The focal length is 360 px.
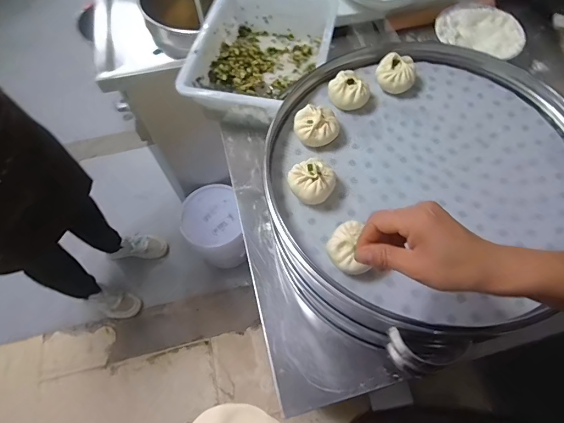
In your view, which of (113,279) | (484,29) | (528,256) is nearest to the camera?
(528,256)

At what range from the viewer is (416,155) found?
1.847 ft

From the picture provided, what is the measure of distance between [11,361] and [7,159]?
92.7 centimetres

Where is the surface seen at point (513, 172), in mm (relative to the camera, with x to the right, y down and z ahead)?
(354, -60, 534)

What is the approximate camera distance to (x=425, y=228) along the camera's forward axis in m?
0.30

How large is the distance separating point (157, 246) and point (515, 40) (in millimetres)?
1362

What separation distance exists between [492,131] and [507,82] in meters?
0.11

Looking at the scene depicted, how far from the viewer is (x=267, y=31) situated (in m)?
0.93

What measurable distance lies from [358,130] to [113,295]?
119.1 centimetres

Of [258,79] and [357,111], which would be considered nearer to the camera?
[357,111]

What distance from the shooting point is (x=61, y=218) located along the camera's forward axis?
1106mm

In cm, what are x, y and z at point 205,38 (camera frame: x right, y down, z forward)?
(-16.3, -37.2, 79.4)

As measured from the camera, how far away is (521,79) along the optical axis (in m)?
0.59

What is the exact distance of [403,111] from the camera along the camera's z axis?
1.986 ft

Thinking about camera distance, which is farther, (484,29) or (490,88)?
(484,29)

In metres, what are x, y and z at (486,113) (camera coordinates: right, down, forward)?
(0.341, -0.163, 0.584)

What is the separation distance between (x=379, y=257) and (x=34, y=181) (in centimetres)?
88.9

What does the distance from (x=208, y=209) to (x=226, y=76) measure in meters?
0.59

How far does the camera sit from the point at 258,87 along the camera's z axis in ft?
2.71

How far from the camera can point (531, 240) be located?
18.90 inches

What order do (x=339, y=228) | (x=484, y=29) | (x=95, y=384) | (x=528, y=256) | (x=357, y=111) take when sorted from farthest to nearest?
(x=95, y=384) > (x=484, y=29) > (x=357, y=111) > (x=339, y=228) > (x=528, y=256)

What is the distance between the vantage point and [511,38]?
2.647 feet

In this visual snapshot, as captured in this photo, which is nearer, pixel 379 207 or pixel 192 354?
pixel 379 207
